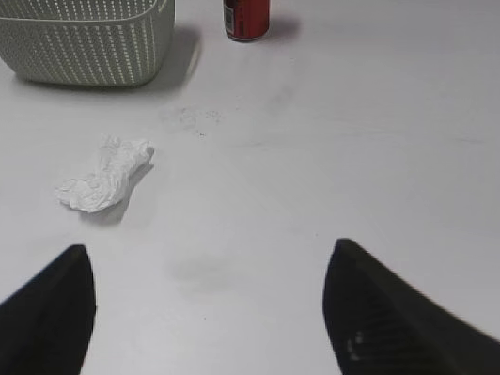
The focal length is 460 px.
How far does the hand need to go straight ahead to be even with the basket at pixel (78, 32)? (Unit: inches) 14.7
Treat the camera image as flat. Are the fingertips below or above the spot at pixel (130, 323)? above
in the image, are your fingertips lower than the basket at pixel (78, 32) yep
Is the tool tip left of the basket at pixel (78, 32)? nope
